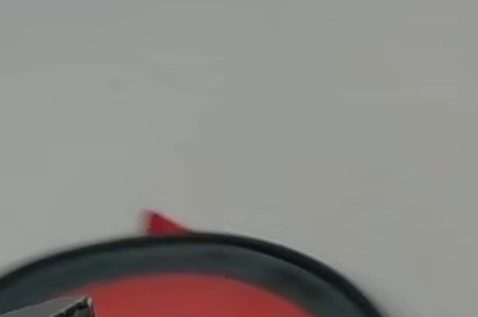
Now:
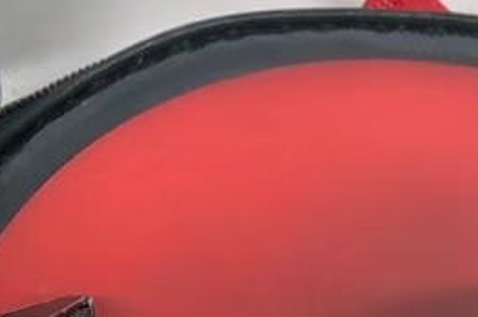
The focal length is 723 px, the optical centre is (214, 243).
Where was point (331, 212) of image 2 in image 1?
out of view
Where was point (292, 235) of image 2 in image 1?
out of view
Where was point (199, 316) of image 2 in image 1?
out of view
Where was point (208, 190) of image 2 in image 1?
out of view
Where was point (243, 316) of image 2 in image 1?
out of view
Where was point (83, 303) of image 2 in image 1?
on the gripper
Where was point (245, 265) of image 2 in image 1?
out of view
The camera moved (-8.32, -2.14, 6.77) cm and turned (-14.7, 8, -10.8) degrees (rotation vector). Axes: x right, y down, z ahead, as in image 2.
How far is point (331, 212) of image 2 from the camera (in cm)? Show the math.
Same point in image 1: out of view, so can't triangulate
Estimated depth ≈ 11.6 cm
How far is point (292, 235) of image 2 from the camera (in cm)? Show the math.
Same point in image 1: out of view, so can't triangulate
Estimated depth ≈ 11.3 cm
